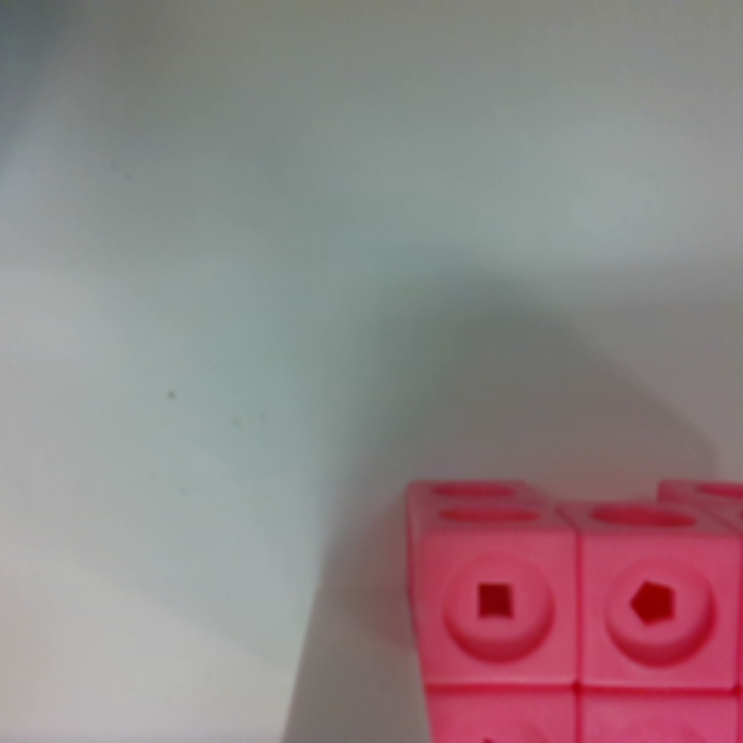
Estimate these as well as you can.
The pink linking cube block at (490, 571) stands 39 mm high.
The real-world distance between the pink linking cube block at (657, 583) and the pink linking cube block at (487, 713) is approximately 26 mm.
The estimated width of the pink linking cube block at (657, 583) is 20 mm.
